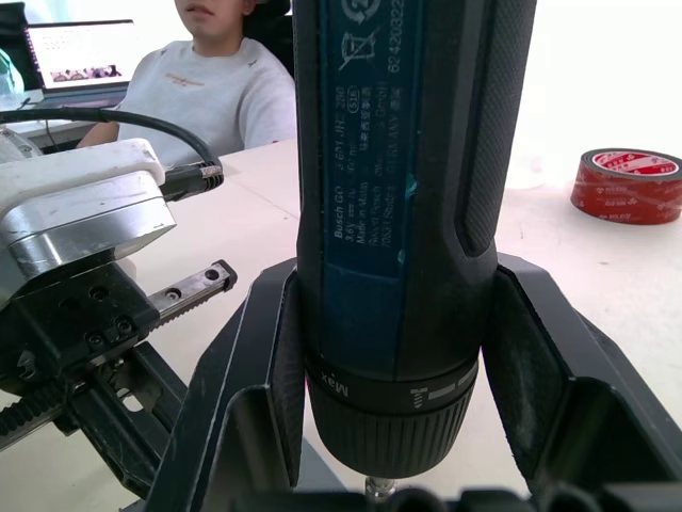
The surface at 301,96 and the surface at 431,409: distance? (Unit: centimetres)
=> That's roughly 6 centimetres.
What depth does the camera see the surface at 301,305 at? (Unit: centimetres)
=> 8 centimetres.
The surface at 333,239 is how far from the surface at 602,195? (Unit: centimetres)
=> The distance is about 47 centimetres.
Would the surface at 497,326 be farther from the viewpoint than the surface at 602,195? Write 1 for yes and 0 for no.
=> 0
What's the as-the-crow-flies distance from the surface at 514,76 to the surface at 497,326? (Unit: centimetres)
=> Somewhere around 4 centimetres.
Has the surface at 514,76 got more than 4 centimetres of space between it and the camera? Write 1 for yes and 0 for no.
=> 1
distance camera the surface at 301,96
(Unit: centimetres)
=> It's about 7 centimetres away.
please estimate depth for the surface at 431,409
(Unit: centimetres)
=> Close to 8 centimetres.
